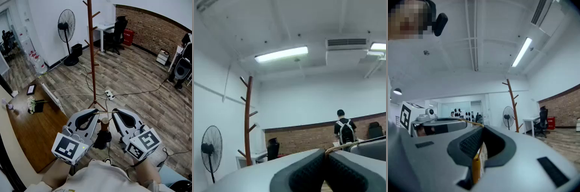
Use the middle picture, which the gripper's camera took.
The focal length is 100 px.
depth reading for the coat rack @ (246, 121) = 0.68 m
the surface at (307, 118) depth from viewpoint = 2.96 m
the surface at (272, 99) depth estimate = 3.50 m
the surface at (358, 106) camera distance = 2.55 m
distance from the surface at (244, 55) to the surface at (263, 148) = 2.84 m
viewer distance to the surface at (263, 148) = 3.10 m
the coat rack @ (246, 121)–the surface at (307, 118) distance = 2.49 m
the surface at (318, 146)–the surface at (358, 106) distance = 1.83 m
